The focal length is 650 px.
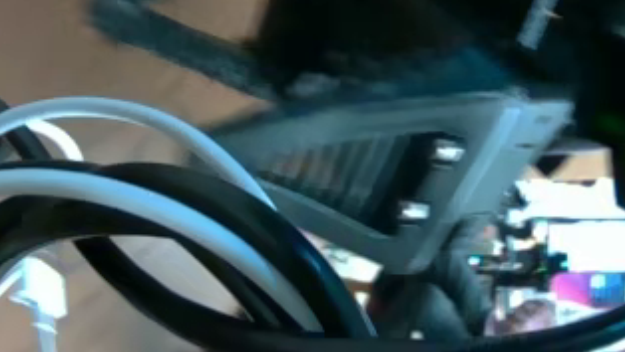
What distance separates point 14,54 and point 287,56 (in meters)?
0.223

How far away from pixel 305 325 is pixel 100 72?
394 millimetres

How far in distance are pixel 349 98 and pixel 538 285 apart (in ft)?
8.962

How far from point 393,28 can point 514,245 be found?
2.714 m

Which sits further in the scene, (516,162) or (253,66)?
(253,66)

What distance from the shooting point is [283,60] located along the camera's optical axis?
22.1cm

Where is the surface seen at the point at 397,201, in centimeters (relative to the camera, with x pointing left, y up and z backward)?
(-2.2, -0.7, -16.7)

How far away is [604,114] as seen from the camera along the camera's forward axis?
0.766ft

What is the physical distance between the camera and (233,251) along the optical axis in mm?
82

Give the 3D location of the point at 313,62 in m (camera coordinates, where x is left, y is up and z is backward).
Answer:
(-0.001, 0.039, -0.225)

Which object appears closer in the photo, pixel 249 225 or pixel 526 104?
pixel 249 225

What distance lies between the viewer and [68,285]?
1.350 feet

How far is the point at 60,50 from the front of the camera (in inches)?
16.15

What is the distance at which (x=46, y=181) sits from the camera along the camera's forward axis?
0.087 m

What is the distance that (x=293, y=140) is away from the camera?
0.145 m

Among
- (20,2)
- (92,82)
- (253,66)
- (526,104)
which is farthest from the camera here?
(92,82)

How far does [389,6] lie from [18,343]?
0.978 ft

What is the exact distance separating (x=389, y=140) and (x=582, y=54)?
0.348 ft

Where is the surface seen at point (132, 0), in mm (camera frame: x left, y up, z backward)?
(49, 48, -186)

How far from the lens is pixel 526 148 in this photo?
0.168 m

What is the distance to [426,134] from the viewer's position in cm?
15.4

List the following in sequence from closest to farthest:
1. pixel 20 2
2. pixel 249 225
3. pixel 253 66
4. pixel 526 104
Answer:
pixel 249 225
pixel 526 104
pixel 253 66
pixel 20 2

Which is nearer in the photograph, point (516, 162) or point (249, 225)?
point (249, 225)
